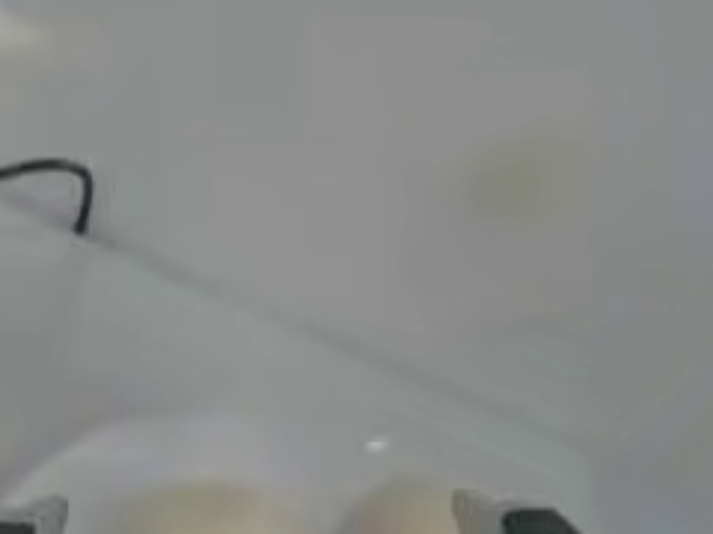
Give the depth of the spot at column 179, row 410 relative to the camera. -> The spot at column 179, row 410 sits about 494 millimeters away.
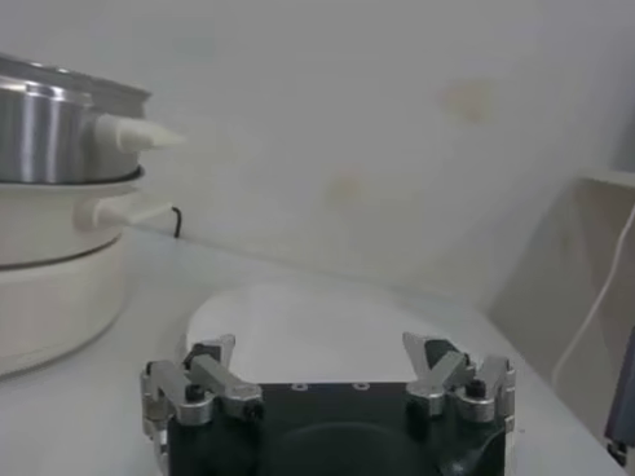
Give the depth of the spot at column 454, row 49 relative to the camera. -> The spot at column 454, row 49 sits about 626 millimeters away.
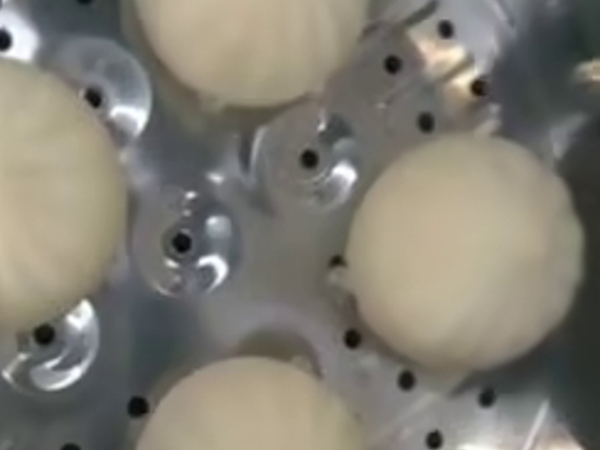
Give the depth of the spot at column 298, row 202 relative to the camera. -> The spot at column 298, row 202 sits about 253 millimeters away.
